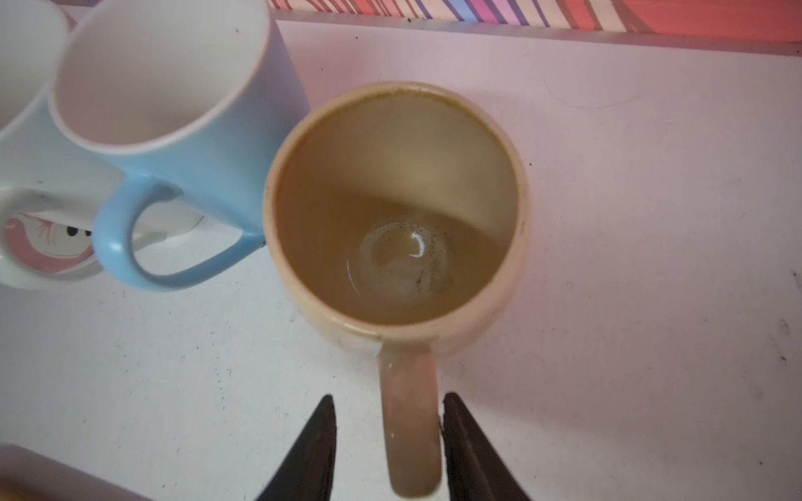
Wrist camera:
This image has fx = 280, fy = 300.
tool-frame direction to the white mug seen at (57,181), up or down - Up.
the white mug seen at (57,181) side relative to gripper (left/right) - Left.
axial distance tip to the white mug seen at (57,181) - 5cm.
